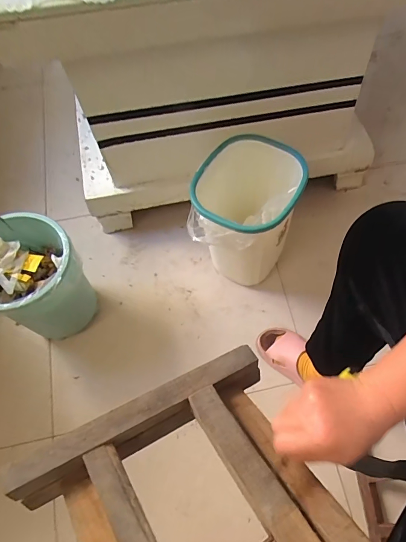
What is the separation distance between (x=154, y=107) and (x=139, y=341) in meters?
0.519

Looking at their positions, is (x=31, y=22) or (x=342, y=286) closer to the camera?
(x=342, y=286)

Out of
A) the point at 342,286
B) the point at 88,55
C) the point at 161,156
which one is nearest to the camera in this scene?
the point at 342,286

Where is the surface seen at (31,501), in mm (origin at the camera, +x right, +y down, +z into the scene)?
(-177, 243, 352)

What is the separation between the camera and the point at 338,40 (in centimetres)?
74.7

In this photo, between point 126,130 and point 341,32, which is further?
point 126,130

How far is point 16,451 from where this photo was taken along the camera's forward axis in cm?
77.7

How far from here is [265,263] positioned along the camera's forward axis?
930 millimetres

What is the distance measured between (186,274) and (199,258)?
5.9 centimetres

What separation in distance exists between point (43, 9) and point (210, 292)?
58.5 centimetres

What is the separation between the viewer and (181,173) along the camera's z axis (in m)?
0.971

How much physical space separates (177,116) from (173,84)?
0.198 ft

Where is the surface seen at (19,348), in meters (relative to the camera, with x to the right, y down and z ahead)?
(-0.434, 0.202, 0.899)

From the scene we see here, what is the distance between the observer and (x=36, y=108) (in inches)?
60.67

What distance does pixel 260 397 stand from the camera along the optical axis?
777mm

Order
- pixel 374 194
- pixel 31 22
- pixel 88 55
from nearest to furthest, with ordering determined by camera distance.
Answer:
pixel 31 22, pixel 88 55, pixel 374 194

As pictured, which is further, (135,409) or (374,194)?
(374,194)

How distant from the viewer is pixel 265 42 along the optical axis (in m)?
0.745

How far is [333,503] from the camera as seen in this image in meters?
0.286

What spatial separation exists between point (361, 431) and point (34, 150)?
1522 mm

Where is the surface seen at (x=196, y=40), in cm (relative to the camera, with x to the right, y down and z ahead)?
(0.0, -38.9, 72.6)

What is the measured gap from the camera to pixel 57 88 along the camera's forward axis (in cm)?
112.5

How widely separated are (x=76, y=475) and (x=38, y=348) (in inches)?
23.60
